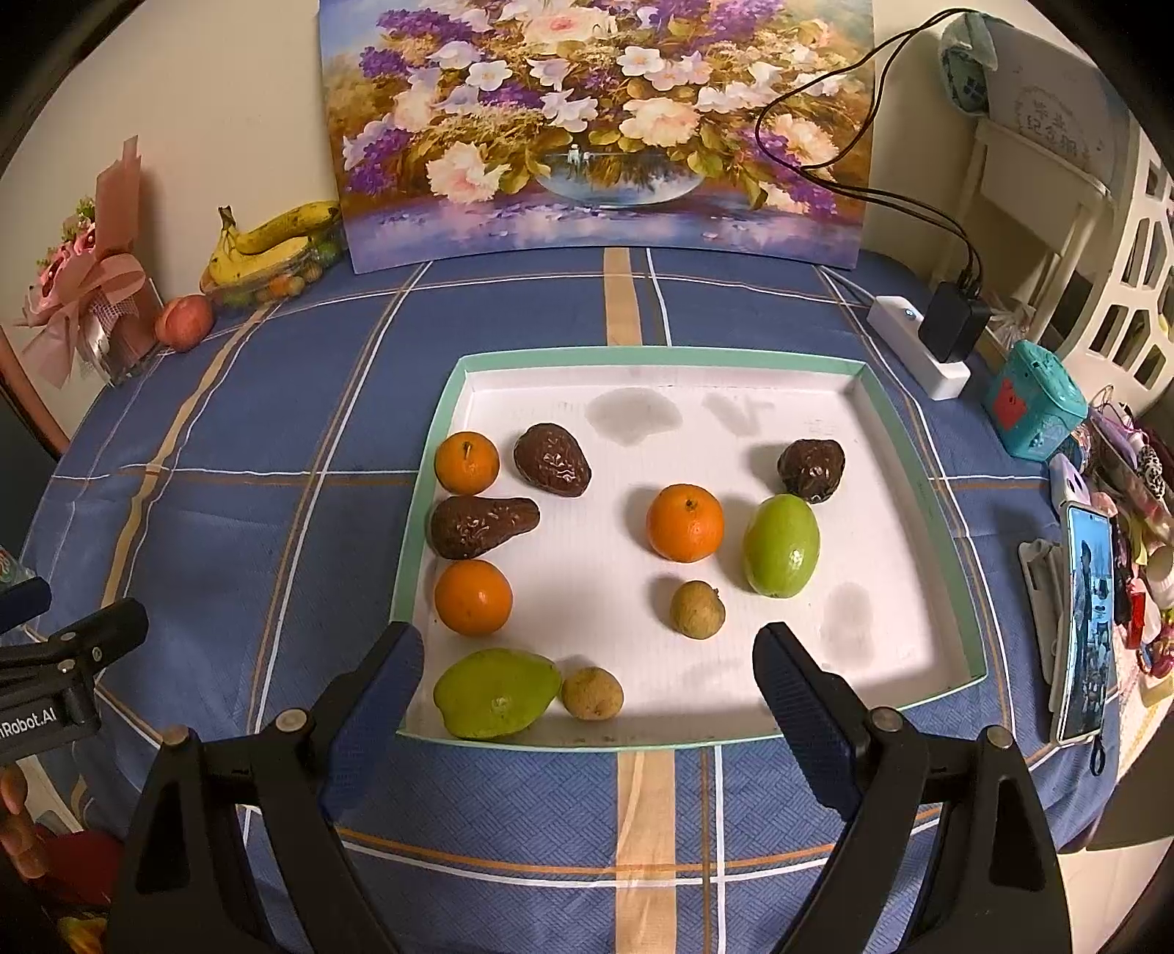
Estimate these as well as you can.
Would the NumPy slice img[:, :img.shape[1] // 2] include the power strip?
no
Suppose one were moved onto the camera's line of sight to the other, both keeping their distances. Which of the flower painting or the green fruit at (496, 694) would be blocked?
the flower painting
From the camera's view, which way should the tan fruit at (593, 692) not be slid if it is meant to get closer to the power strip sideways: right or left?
left
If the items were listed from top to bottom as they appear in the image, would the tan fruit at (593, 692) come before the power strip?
no
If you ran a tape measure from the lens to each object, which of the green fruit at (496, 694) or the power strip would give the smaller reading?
the green fruit
